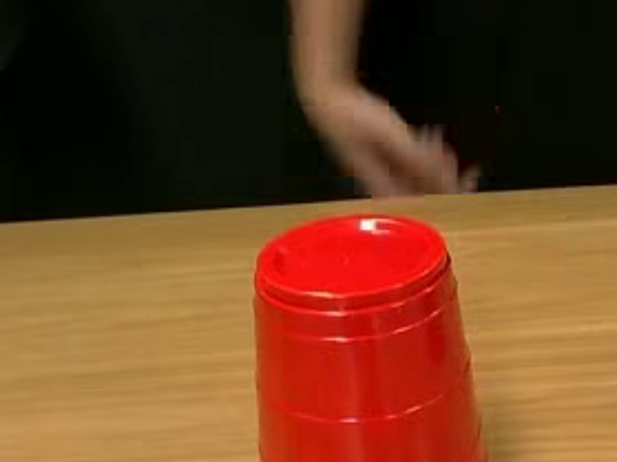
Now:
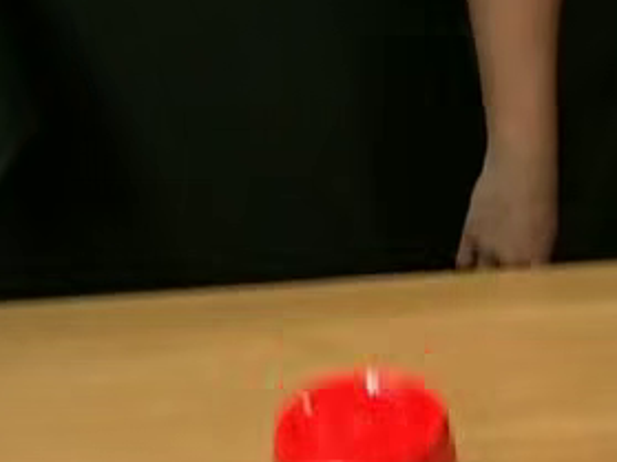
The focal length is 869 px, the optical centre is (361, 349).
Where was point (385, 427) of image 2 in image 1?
[380, 258]
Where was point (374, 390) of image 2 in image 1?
[368, 226]
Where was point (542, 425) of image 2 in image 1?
[551, 327]
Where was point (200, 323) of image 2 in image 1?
[190, 239]
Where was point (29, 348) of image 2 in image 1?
[11, 262]
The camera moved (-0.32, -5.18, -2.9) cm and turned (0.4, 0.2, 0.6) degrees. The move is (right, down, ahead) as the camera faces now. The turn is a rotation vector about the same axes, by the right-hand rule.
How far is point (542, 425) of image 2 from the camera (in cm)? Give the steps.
Same point in image 1: (551, 327)
Lens distortion: small
Corrected for the turn = (551, 327) rotated by (-0.4, -0.2, -0.6) degrees = (548, 331)
Shift in y = 331 − 425 = -94 px
Pixels from centre = 331 − 349 = -18 px
Depth = (focal length × move down − pixels from centre × move ahead) / shift = (869 × (-5.18) − (-18) × (-2.9)) / (-94) = (-4501.42 − 52.2) / (-94) = -4553.62 / (-94) = 48.4 cm
